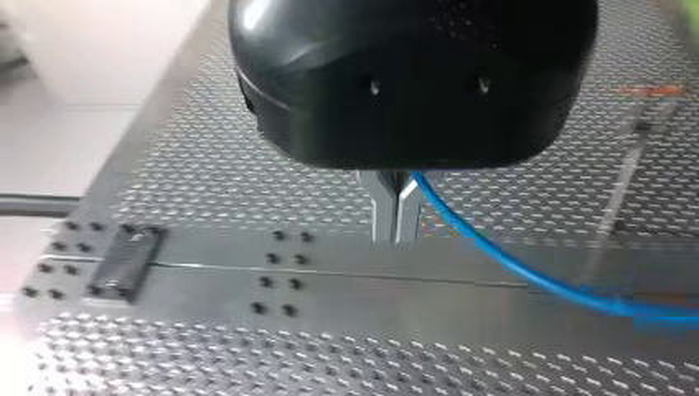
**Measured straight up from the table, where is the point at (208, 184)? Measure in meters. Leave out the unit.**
0.000

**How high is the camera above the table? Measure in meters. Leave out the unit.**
0.399

